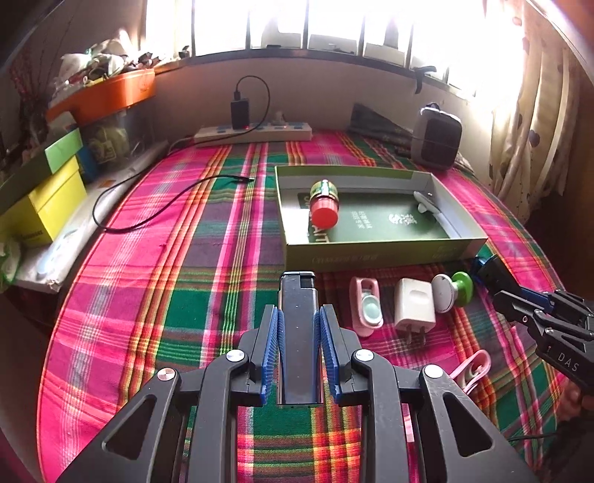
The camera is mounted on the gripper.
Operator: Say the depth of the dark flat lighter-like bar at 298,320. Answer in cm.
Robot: approx. 11.7 centimeters
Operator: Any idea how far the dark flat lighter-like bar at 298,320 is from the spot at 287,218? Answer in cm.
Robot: approx. 15.3 centimeters
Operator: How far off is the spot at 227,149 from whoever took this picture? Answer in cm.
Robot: approx. 40.9 centimeters
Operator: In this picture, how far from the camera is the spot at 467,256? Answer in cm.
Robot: approx. 21.9 centimeters
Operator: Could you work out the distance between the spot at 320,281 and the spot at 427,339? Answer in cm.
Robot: approx. 10.6 centimeters
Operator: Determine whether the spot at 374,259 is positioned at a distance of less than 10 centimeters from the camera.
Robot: no
